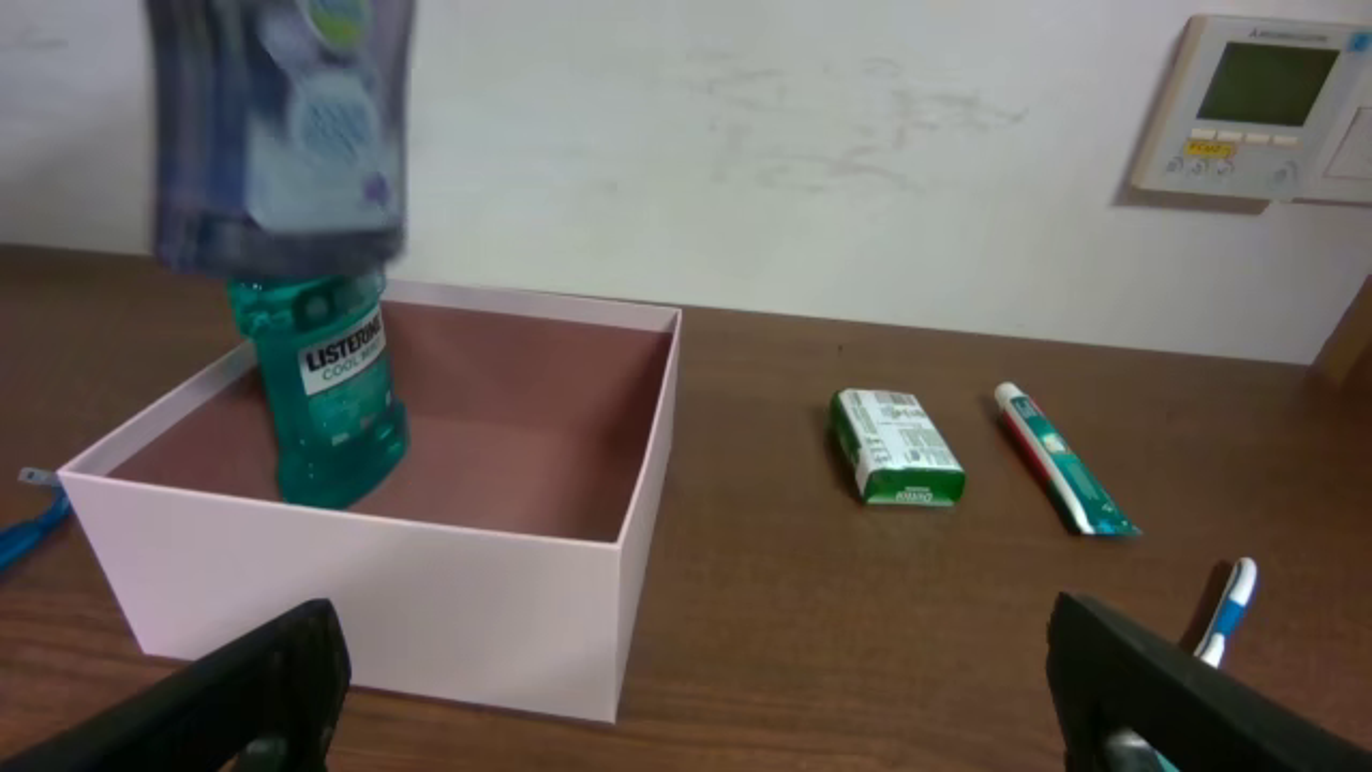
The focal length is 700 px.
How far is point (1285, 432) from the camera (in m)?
0.517
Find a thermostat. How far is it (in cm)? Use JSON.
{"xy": [1255, 114], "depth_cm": 51.1}
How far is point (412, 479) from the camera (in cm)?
38.4
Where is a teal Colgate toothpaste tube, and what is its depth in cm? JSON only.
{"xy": [1087, 507], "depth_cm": 39.3}
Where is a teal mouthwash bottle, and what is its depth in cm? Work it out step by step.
Position in the image: (311, 324)
Opposite edges: (268, 397), (391, 376)
Apparent span = sqrt((391 - 268)^2 + (397 - 376)^2) = 125 px
Real span: about 5.6 cm
Depth = focal length * real span / apparent span = 700 * 5.6 / 125 = 31.4 cm
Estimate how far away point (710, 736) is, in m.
0.264
